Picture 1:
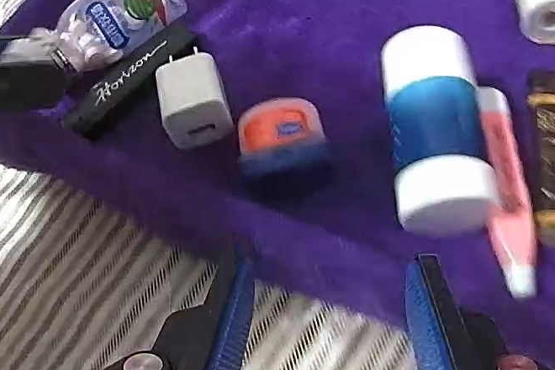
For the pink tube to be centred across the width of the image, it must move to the left.
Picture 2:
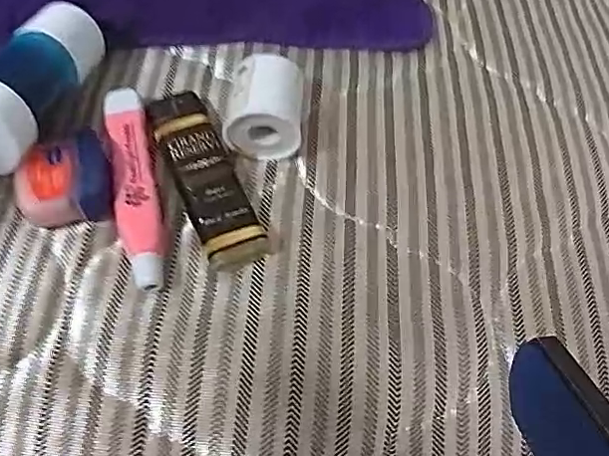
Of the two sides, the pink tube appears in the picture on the left.
